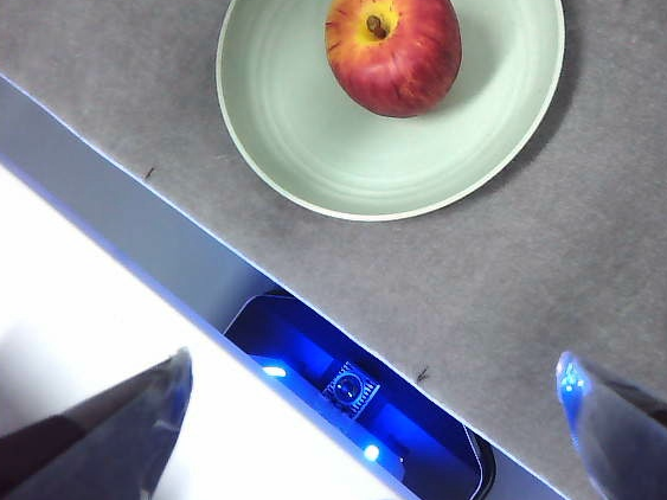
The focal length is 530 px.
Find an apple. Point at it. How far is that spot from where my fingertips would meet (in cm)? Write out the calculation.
Where the fingertips would meet: at (378, 367), depth ≈ 13.4 cm
Apple: at (391, 32), depth ≈ 25.5 cm
Forward = object depth − fingertip depth = 25.5 − 13.4 = 12.1 cm
Right of the fingertips ≈ 0.6 cm
Down from the fingertips ≈ -13.7 cm
Straight-line distance = √(forward² + right² + down²) = √(12.1² + 0.6² + (-13.7)²) = 18.3 cm
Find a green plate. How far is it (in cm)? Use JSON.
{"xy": [350, 162], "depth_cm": 32.1}
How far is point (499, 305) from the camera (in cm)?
29.8
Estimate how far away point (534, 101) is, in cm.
29.1
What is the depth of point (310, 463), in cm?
30.4
